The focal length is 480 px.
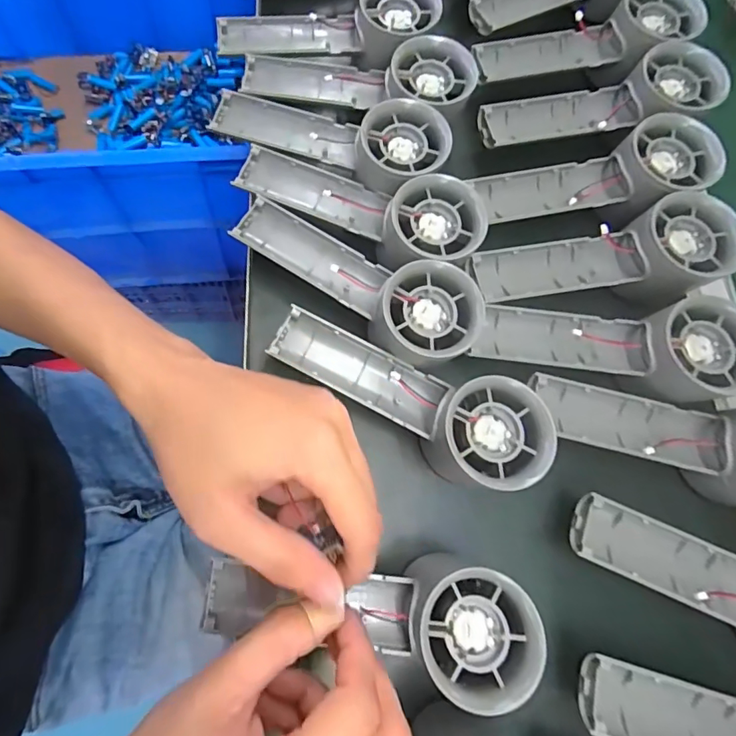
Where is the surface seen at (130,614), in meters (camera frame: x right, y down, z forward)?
(-0.189, 0.191, 0.372)

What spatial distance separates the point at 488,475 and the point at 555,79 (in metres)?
0.293

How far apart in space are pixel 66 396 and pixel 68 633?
0.187 meters

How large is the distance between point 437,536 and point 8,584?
305 millimetres

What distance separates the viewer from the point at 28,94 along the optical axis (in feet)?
2.246

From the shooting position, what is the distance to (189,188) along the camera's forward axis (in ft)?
1.607

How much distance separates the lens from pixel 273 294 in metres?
0.315

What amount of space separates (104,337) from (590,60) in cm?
39.2

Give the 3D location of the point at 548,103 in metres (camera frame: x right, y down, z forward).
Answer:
(0.128, -0.195, 0.352)

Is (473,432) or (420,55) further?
(420,55)

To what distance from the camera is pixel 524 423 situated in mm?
277

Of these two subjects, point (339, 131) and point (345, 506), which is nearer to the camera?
point (345, 506)

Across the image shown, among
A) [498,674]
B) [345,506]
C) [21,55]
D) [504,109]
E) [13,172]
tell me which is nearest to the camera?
[345,506]

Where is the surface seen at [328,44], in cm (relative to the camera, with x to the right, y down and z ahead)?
(-3.1, -24.3, 33.0)

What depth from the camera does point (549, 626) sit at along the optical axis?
310 mm

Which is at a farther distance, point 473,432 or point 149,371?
point 473,432

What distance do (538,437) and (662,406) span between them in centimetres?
9.2

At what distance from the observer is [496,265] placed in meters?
0.320

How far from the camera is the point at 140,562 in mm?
376

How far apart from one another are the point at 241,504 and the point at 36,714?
12.35 inches

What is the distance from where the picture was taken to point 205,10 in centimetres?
69.8

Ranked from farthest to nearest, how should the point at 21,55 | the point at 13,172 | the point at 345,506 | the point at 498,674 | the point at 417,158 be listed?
1. the point at 21,55
2. the point at 13,172
3. the point at 417,158
4. the point at 498,674
5. the point at 345,506

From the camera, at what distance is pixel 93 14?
0.683 meters
